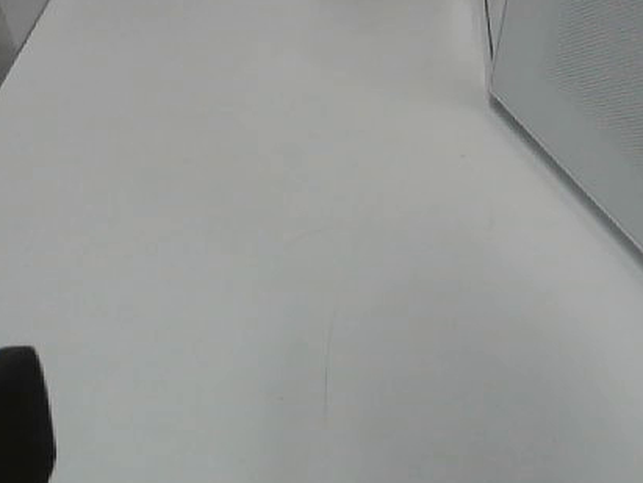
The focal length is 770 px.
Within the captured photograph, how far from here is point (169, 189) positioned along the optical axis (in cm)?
49.9

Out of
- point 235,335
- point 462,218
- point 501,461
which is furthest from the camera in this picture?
point 462,218

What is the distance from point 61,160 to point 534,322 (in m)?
0.318

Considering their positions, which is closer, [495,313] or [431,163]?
[495,313]

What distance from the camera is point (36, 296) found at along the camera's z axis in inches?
17.69

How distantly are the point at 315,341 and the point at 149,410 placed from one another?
0.091m

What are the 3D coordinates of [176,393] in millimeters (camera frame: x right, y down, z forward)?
(-74, 77, 409)

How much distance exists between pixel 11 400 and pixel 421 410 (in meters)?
0.309

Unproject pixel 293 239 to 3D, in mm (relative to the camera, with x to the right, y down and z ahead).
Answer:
(-17, -1, 470)

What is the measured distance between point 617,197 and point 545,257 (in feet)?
0.179

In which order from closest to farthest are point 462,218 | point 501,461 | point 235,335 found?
point 501,461 → point 235,335 → point 462,218

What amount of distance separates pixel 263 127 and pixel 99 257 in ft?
0.469

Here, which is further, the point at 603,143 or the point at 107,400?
the point at 603,143

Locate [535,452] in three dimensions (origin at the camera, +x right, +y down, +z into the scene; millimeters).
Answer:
(105, 103, 384)

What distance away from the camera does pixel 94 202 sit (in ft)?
1.620

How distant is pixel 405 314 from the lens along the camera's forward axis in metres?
0.434

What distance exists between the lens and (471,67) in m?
0.568

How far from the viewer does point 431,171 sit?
50.3 cm

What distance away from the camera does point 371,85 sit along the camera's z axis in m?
0.559

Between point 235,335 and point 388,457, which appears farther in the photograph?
point 235,335

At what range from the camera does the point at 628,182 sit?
1.424ft

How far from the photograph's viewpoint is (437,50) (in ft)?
1.909
